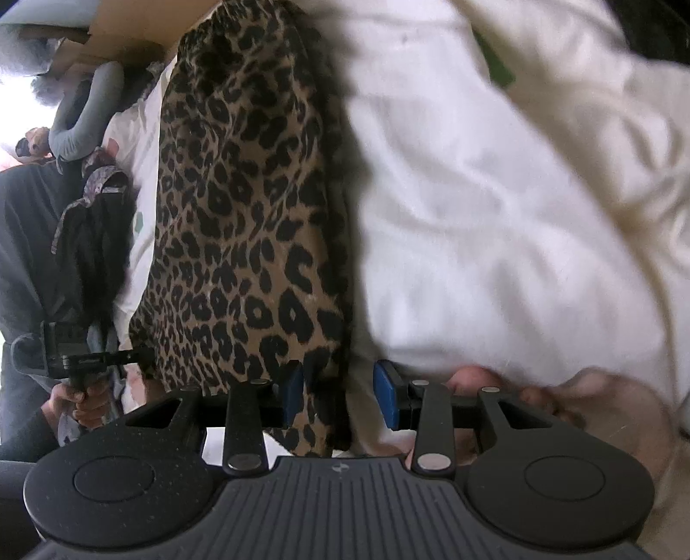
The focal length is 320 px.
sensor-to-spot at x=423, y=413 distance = 7.6 cm
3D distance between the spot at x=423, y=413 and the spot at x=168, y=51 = 82.4 cm
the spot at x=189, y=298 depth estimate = 26.3 cm
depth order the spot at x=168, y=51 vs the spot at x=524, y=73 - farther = the spot at x=168, y=51
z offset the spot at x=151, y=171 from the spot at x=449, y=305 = 29.4 cm
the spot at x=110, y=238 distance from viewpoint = 46.3 cm
